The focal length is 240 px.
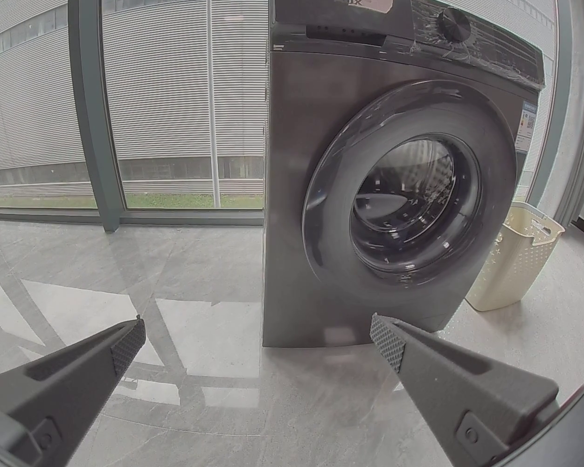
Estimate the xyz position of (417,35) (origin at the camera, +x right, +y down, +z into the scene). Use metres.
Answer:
(0.201, -0.283, 0.273)

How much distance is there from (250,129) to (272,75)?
78.9cm

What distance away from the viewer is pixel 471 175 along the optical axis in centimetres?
43.6

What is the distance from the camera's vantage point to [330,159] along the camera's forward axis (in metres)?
0.378

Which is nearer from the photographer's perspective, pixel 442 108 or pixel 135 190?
pixel 442 108

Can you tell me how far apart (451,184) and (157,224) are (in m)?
1.251

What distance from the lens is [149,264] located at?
901 mm

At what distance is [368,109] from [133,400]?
0.814 meters

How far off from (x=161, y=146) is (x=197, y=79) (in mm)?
367

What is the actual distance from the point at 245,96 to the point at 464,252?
0.985 metres

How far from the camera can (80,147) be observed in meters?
0.900

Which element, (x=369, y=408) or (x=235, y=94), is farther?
(x=235, y=94)

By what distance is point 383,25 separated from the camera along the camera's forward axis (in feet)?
0.864

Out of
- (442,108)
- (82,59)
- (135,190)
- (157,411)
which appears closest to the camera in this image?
(442,108)

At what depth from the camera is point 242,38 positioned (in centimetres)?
79.9

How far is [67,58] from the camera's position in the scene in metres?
0.641

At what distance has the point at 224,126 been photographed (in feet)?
3.295

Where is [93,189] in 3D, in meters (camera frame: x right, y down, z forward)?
(-0.945, -0.186, 0.913)

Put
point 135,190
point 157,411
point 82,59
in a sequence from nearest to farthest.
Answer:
1. point 157,411
2. point 82,59
3. point 135,190

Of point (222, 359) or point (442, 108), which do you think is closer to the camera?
point (442, 108)

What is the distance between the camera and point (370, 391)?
1.933ft

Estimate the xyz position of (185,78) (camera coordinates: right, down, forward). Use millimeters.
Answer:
(-451, -674, 852)

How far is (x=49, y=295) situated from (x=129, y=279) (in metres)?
0.343
